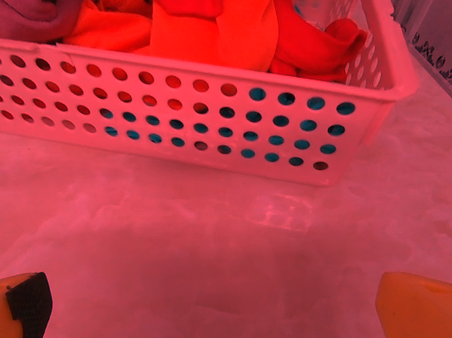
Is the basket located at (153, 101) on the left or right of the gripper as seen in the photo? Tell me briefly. The basket located at (153, 101)? left.
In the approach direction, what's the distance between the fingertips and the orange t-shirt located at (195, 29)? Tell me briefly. 13.8 centimetres forward.
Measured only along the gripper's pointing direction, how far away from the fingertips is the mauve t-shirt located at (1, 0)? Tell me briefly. 12.2 centimetres forward.
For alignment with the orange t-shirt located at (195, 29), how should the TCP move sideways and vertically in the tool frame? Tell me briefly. Correction is 1.0 centimetres to the left and 5.9 centimetres up.
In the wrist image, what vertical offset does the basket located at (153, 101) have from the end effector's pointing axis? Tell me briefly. Offset is 2.1 centimetres up.
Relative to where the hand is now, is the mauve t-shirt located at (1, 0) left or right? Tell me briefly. The answer is left.
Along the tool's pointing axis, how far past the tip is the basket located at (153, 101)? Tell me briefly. 11.9 centimetres or so.
